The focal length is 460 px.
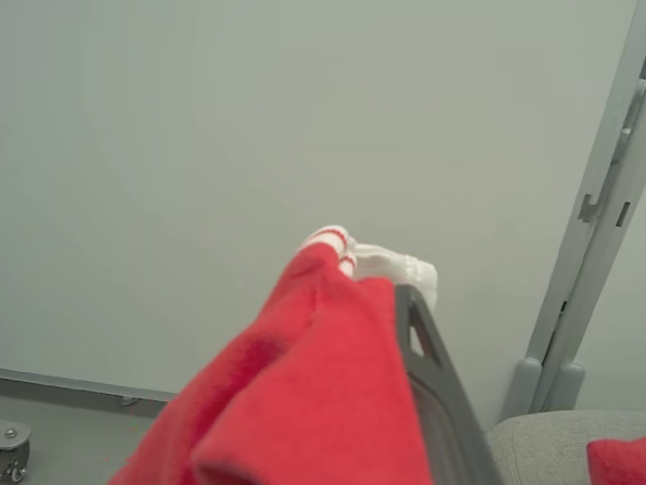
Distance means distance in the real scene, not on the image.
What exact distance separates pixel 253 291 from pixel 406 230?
240 mm

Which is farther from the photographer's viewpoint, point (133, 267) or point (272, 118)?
point (133, 267)

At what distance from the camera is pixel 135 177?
2.085 ft

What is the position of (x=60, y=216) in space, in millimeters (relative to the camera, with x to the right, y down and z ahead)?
(-362, -35, 670)

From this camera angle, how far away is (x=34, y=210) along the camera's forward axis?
672 mm

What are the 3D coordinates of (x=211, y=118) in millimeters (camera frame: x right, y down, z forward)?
(-137, -155, 593)

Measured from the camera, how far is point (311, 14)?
1.747 feet

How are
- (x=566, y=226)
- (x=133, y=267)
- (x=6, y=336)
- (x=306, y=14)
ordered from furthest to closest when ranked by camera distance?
1. (x=6, y=336)
2. (x=133, y=267)
3. (x=566, y=226)
4. (x=306, y=14)

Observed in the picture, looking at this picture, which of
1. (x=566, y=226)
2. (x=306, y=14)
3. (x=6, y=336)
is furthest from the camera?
(x=6, y=336)

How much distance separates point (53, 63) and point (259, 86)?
255mm

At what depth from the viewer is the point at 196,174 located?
62.4cm

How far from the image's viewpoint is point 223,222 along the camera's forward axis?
2.110ft

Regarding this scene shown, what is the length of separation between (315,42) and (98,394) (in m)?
0.721

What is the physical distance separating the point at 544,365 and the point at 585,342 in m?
0.070

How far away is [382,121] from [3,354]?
27.89 inches

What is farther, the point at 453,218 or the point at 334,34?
the point at 453,218

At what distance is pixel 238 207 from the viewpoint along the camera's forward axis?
24.94 inches

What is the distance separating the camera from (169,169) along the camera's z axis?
0.626 metres

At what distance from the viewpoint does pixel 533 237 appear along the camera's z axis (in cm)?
59.4

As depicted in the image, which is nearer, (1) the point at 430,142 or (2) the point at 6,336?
(1) the point at 430,142

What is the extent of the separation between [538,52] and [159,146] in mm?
483

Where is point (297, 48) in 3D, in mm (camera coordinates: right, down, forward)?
(-29, -228, 549)

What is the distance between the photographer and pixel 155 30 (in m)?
0.560
